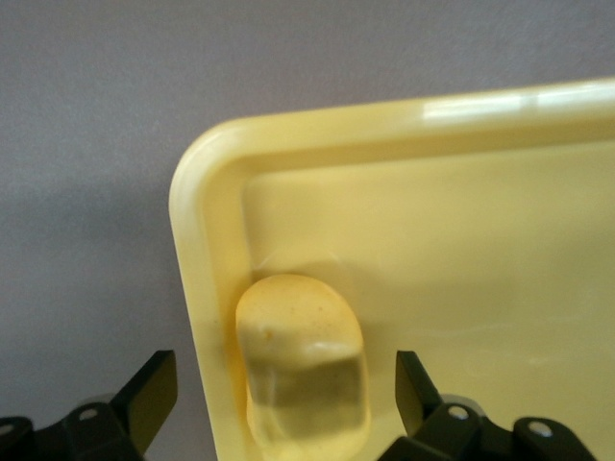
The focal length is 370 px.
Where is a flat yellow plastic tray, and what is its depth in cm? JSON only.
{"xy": [461, 230], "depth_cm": 18.4}
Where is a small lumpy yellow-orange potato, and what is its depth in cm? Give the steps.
Location: (300, 360)
Endpoints: (246, 375), (365, 359)
Apparent size = sqrt((365 - 246)**2 + (375 - 359)**2) = 120 px
Physical size ~ 5.6 cm
Distance from the camera = focal length * physical size / apparent size = 370 * 5.6 / 120 = 17.3 cm
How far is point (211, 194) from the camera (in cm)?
17.3
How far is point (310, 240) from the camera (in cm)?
19.1
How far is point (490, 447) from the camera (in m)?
0.098
